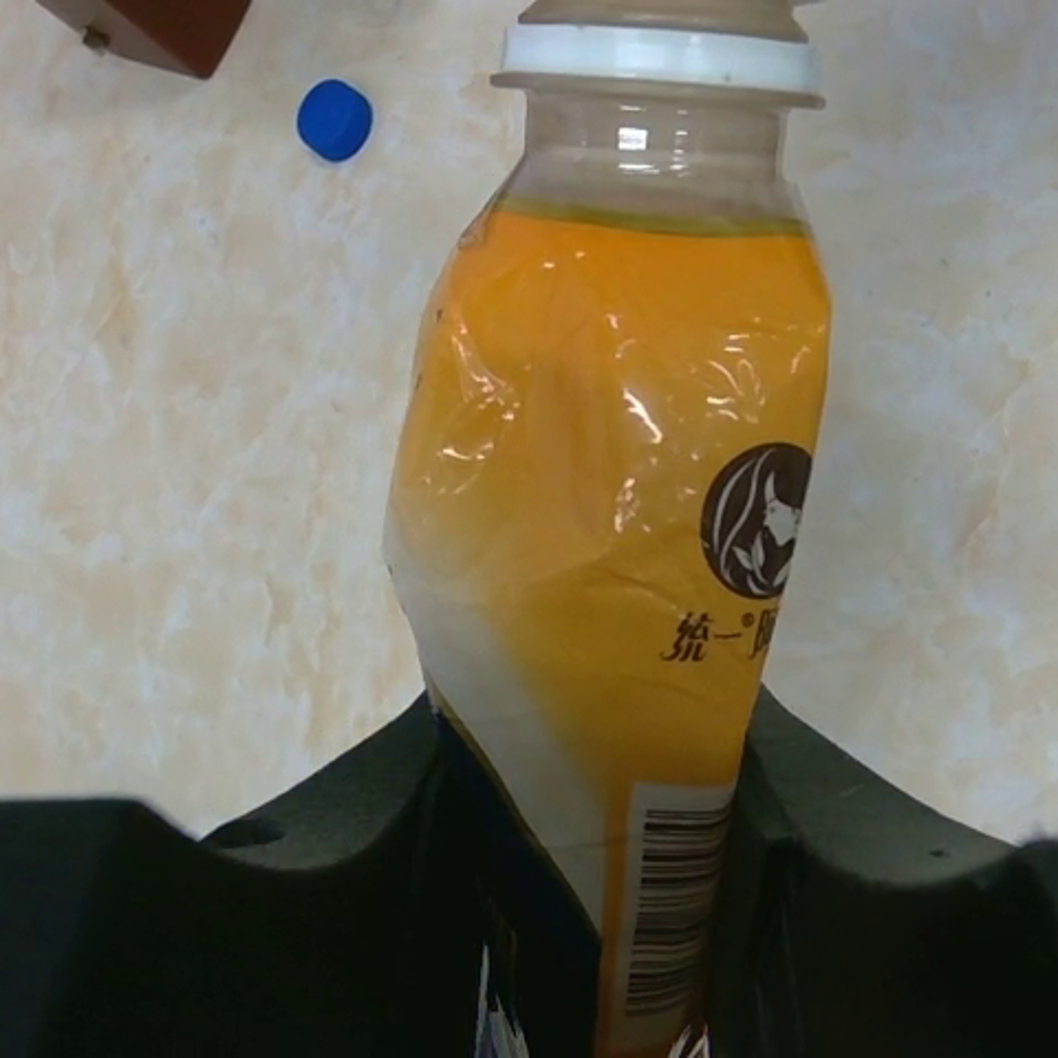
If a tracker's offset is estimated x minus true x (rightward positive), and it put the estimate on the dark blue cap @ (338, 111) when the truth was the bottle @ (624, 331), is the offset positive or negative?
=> negative
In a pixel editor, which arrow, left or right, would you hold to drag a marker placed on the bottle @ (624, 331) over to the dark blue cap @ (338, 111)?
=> left
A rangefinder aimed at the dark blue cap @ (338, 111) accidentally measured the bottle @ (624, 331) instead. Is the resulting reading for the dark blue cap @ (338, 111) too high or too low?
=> too low
